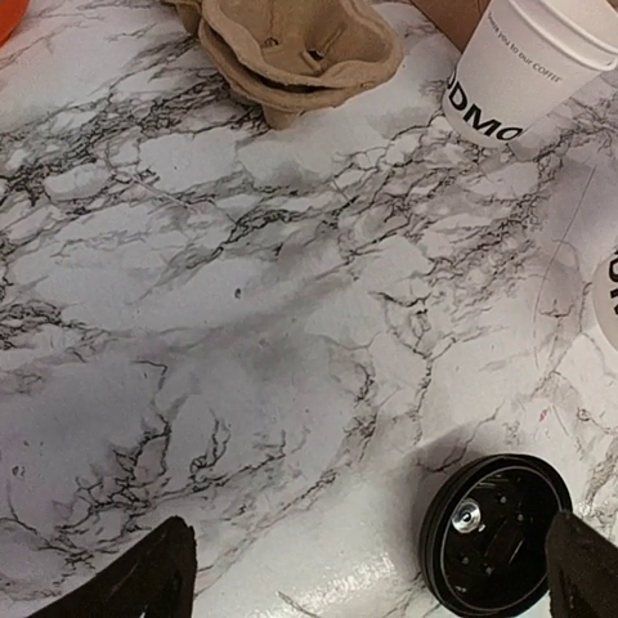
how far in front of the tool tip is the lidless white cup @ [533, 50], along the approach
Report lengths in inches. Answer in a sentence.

In the pointing direction, the distance still to close between the jaws and the lidless white cup @ [533, 50] is 7.0 inches.

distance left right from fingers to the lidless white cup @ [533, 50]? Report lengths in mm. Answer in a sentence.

The lateral move that lines the hand up with the lidless white cup @ [533, 50] is 91 millimeters to the right.

